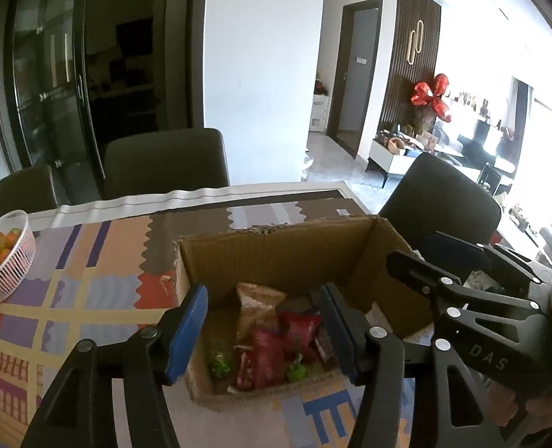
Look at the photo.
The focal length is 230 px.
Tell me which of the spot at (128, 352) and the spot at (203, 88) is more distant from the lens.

the spot at (203, 88)

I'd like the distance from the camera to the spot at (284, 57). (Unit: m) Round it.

0.98 m

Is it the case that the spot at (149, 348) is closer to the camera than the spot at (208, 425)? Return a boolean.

true

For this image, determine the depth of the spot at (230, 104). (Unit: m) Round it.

1.08 m

